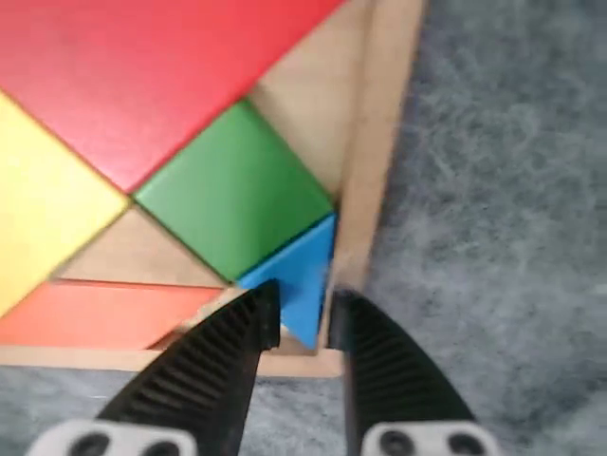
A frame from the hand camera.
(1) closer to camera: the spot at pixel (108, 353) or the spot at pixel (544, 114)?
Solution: the spot at pixel (544, 114)
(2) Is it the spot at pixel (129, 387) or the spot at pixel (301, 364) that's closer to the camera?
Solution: the spot at pixel (129, 387)
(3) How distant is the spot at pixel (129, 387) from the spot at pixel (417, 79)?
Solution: roughly 8.7 centimeters
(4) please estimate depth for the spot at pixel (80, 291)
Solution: roughly 13.6 centimeters
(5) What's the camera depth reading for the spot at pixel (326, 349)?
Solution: roughly 14.0 centimeters
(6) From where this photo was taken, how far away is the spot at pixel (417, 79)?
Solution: roughly 9.4 centimeters
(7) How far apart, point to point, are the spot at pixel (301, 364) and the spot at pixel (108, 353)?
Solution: roughly 6.6 centimeters
